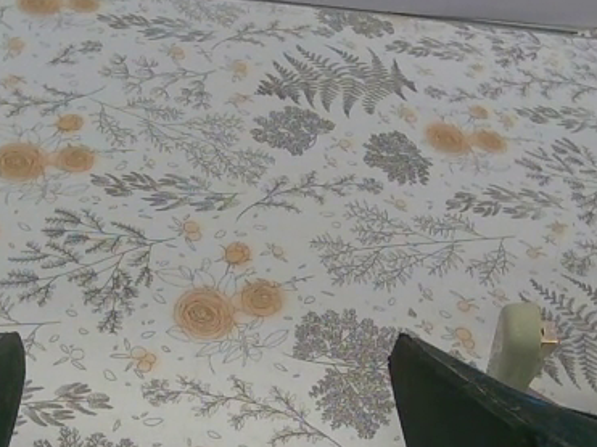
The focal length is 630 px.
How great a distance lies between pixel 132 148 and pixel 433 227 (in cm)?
23.9

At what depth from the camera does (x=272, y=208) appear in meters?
0.48

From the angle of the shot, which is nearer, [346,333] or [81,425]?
[81,425]

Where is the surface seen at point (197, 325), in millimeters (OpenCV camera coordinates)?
(-65, 65, 396)

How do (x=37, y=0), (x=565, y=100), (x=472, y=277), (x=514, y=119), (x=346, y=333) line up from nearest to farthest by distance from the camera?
1. (x=346, y=333)
2. (x=472, y=277)
3. (x=37, y=0)
4. (x=514, y=119)
5. (x=565, y=100)

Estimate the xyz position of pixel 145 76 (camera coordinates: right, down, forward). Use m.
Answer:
(-0.131, -0.125, 0.536)

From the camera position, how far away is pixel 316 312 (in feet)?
1.40

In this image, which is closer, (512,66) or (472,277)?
(472,277)

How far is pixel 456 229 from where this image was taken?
508mm

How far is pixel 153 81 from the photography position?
536 millimetres

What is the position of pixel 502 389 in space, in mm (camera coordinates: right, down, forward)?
(35, 29, 111)

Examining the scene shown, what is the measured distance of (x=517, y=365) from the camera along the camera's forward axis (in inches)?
12.85

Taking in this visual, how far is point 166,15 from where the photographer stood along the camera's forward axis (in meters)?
0.60

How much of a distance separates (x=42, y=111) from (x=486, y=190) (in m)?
0.36

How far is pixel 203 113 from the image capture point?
1.722ft

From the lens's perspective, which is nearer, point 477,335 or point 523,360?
point 523,360

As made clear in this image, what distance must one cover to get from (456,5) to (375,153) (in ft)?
0.92

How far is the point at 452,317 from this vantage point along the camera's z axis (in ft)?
1.48

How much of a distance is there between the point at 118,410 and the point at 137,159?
0.662ft

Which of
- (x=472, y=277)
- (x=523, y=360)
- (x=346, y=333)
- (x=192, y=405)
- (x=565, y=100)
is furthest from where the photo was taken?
(x=565, y=100)

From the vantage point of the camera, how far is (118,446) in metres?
0.33

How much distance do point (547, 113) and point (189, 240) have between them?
0.39 m
